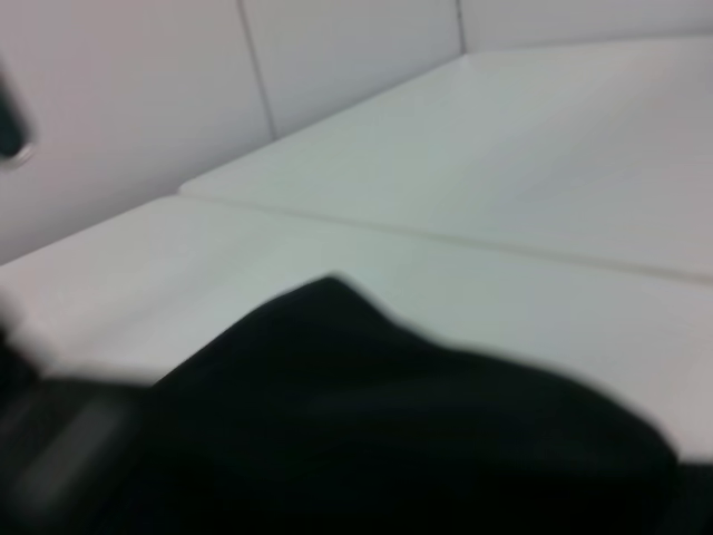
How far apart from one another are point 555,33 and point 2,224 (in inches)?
32.24

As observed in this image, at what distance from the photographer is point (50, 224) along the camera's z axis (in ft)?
2.55

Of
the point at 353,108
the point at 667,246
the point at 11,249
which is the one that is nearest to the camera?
the point at 667,246

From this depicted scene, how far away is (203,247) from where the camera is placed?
615 mm

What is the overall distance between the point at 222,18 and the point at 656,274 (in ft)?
2.17

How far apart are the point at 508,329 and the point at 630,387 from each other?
0.08 meters

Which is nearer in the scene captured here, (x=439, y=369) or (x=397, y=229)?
(x=439, y=369)

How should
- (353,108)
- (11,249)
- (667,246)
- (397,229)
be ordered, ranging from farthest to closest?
(353,108), (11,249), (397,229), (667,246)

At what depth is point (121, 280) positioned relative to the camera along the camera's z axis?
589mm

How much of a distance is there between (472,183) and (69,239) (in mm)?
441

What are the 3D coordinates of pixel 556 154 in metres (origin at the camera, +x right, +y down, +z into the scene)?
(0.176, -0.105, 0.620)

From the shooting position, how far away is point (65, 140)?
767 mm

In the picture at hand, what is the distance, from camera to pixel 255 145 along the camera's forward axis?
93.2 cm

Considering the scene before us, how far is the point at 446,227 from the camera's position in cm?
52.4

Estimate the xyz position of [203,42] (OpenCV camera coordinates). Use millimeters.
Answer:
(-200, -282, 848)

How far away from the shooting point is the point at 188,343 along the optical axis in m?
0.44

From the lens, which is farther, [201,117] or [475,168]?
[201,117]

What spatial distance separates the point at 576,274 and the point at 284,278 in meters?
0.21

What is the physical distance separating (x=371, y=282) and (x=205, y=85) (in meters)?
0.51

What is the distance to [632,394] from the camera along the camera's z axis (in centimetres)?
30.4

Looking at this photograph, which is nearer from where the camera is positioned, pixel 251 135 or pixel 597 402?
pixel 597 402

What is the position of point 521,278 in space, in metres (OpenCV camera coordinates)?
(0.100, 0.006, 0.425)

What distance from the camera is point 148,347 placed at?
1.505ft
